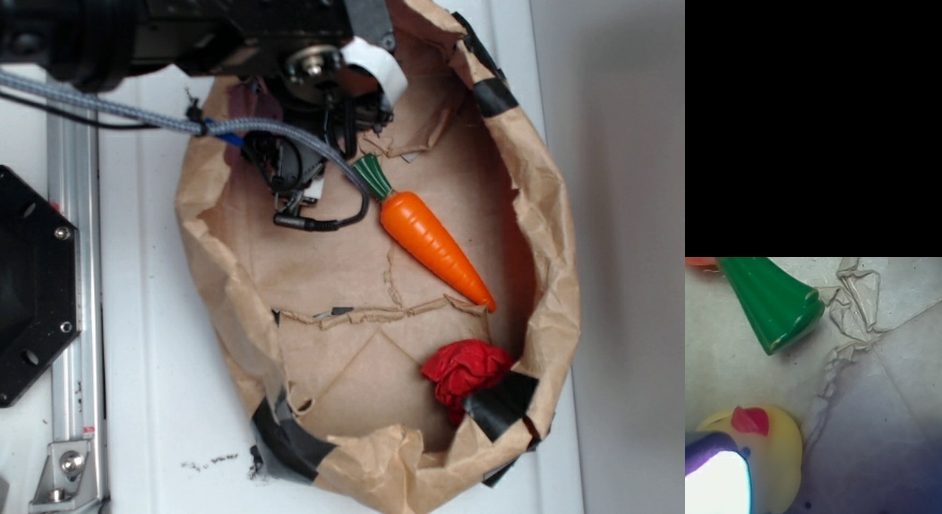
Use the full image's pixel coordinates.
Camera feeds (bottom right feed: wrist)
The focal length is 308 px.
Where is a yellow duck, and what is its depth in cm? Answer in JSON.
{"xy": [759, 458], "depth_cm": 7.9}
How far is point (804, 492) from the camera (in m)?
0.099
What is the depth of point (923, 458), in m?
0.102
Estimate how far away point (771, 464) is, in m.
0.081
